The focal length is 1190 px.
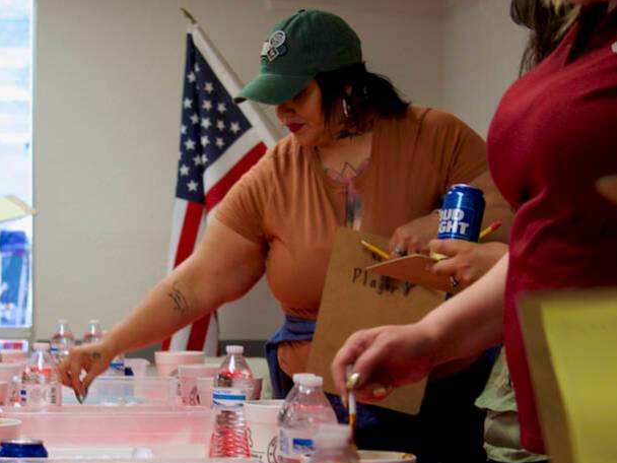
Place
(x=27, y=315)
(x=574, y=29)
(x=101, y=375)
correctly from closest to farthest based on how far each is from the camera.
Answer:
1. (x=574, y=29)
2. (x=101, y=375)
3. (x=27, y=315)

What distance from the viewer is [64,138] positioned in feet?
18.8

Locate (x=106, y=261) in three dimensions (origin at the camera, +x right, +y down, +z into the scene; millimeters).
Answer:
(-979, 144, 5720)

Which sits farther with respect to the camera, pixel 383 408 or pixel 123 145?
pixel 123 145

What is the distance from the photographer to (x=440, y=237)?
2109 millimetres

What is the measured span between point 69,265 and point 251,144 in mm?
1063

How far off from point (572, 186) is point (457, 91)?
15.5ft

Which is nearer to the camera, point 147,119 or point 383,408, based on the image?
point 383,408

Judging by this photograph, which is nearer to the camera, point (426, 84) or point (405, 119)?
point (405, 119)

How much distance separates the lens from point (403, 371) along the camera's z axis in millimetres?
1585

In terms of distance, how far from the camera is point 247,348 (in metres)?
5.78

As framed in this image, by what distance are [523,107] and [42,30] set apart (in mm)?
4705

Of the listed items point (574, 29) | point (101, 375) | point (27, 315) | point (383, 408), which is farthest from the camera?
point (27, 315)

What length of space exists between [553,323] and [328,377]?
1.58 m

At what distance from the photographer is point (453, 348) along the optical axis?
1605mm

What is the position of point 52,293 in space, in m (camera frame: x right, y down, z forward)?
(-1.23, 0.30, 5.67)

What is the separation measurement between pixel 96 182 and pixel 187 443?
3.75 meters

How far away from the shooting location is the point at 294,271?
2.63 m

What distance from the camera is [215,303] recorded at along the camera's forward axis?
9.08ft

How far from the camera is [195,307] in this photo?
8.93ft

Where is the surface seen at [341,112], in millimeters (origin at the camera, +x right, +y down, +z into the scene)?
(70, -260, 2639)

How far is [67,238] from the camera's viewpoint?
18.7 feet

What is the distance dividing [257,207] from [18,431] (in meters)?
1.10
